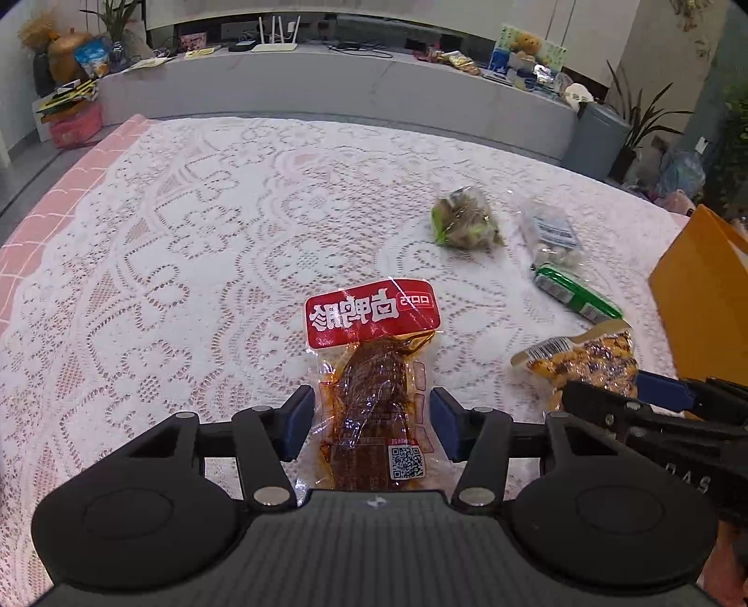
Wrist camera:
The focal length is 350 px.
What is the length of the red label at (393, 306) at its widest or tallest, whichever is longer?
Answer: about 65 millimetres
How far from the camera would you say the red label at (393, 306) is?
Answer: about 166 millimetres
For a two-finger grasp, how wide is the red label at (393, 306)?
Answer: about 27 millimetres
